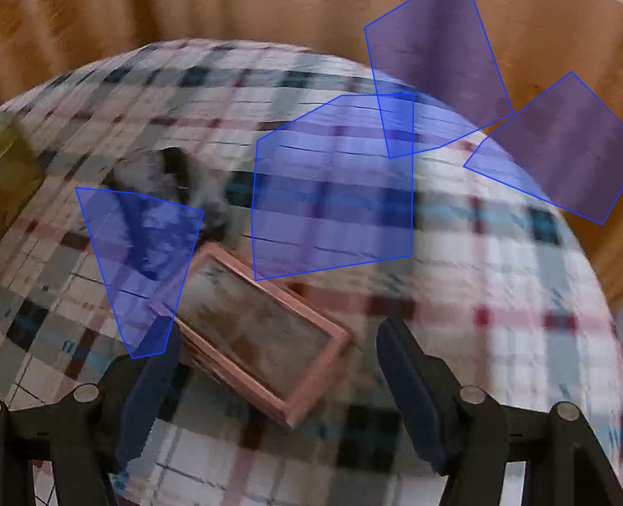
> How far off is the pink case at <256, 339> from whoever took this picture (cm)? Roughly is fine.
Somewhere near 12 centimeters.
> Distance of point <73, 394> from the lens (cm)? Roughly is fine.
I'd estimate 7 centimeters.
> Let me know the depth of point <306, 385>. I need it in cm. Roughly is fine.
Point <306, 385> sits about 11 centimeters away.
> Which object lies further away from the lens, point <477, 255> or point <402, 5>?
Point <402, 5> lies farther out.
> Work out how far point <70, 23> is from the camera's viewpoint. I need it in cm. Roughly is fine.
Roughly 33 centimeters from the viewpoint.
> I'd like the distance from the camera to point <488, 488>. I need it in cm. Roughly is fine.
It's 5 centimeters away.
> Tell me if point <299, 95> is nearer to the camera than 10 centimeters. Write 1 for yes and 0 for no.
0
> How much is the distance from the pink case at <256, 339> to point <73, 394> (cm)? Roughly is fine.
I'd say 7 centimeters.
